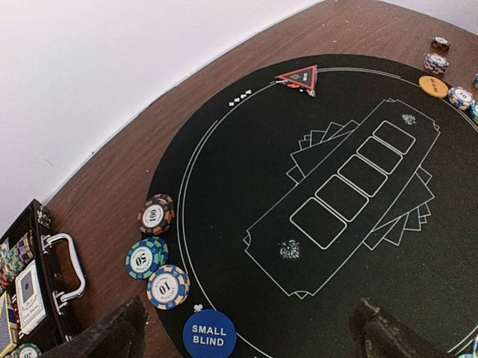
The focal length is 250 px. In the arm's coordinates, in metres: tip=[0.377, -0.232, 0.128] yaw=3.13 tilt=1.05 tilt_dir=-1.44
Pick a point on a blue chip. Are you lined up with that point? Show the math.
Blue chip: at (210, 337)
Spot straight below the gripper: (279, 327)
Gap right in the image: about -0.058 m
Gap up in the image: about -0.009 m
Image right, in the arm's axes = (cos(yaw), sin(yaw)) = (cos(3.13), sin(3.13)) = (-1.000, 0.012)
Image up, in the arm's axes = (-sin(yaw), cos(yaw)) = (-0.012, -1.000)
Move = gap right * image right + gap up * image up = -0.058 * (-1.000, 0.012) + (-0.009) * (-0.012, -1.000) = (0.058, 0.008) m
Goal = tip + move = (0.377, -0.232) + (0.058, 0.008) = (0.435, -0.224) m
Distance to move = sqrt(0.058^2 + 0.008^2) = 0.059 m
Lined up (within 0.02 m)? 0.059 >= 0.02, so no
